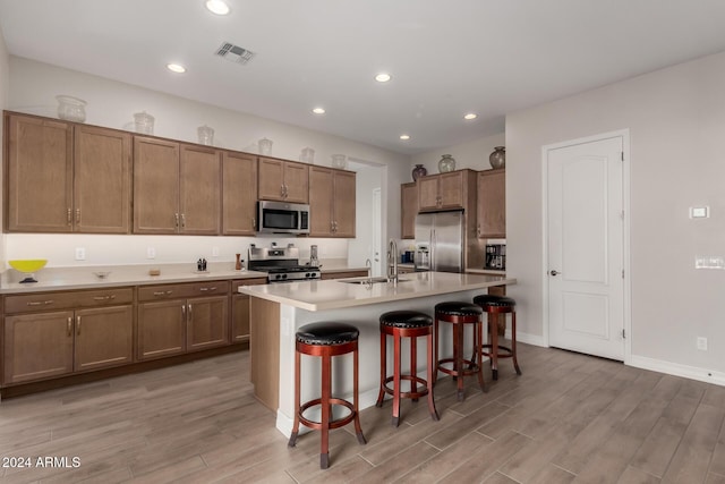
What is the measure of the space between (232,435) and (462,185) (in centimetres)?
456

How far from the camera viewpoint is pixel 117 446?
2197 millimetres

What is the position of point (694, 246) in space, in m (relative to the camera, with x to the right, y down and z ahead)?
(3.09, 0.04, 3.30)

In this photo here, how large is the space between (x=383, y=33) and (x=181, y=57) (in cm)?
188

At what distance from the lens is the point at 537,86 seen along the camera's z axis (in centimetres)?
386

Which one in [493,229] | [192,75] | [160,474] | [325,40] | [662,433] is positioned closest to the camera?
[160,474]

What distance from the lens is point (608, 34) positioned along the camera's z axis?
2.90 meters

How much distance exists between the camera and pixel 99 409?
269cm

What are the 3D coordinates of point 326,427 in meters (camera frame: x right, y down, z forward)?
(-0.21, 1.08, 2.06)

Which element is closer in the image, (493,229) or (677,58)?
(677,58)

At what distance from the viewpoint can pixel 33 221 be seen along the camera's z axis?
320 centimetres

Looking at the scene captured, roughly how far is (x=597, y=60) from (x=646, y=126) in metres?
0.90

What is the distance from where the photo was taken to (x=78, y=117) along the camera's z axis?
3.46 m

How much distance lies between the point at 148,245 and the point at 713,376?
5.78 metres

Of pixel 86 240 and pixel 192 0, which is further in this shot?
pixel 86 240

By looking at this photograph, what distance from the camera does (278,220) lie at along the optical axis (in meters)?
4.78

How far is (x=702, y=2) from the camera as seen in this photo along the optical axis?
252 cm

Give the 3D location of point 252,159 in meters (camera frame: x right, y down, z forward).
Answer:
(-1.42, -1.07, 4.57)

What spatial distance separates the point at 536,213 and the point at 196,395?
4157mm

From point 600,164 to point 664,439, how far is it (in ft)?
8.98

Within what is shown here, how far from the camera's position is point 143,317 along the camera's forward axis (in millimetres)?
3463

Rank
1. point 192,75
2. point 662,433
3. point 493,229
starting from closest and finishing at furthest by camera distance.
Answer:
1. point 662,433
2. point 192,75
3. point 493,229

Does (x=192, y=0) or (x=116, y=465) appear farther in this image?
(x=192, y=0)
